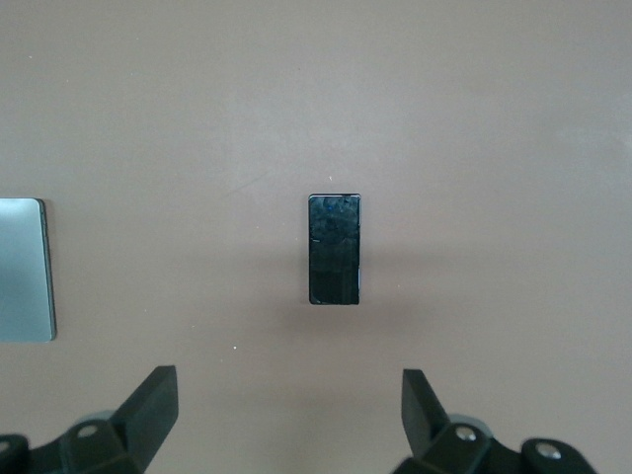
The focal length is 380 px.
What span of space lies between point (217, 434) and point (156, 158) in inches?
16.58

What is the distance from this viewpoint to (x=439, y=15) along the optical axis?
1.647 feet

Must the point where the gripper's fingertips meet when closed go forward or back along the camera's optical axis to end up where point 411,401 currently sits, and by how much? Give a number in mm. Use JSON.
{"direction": "back", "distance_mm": 33}

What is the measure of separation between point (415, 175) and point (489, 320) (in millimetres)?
237

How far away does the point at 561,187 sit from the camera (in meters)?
0.53

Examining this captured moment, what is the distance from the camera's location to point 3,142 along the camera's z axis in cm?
53.5

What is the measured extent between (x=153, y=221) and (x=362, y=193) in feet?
0.98

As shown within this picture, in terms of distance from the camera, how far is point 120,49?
51.6cm

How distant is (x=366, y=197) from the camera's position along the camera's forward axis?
1.754ft

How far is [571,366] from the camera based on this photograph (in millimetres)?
557

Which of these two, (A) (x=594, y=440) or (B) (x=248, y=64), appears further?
(A) (x=594, y=440)

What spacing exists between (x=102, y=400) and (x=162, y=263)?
239 mm

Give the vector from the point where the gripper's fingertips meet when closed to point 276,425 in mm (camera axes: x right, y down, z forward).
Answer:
(-54, 224, 414)

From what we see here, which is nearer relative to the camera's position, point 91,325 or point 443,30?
point 443,30

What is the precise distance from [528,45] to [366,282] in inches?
15.22

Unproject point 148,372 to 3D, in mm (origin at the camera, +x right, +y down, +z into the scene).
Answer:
(-256, 202, 572)

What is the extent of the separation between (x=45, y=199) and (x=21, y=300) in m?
0.15

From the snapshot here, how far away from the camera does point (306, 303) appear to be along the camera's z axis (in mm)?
555

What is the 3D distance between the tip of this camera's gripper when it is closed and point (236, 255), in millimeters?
400

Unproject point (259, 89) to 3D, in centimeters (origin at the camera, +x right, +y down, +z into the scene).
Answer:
(-8.1, -20.3, 51.9)

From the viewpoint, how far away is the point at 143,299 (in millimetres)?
558

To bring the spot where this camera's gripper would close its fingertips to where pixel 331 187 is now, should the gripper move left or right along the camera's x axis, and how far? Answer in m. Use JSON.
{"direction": "right", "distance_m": 0.029}

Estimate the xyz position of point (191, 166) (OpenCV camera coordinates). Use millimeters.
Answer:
(-178, -101, 534)

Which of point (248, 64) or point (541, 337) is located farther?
point (541, 337)

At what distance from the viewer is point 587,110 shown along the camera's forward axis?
513 mm
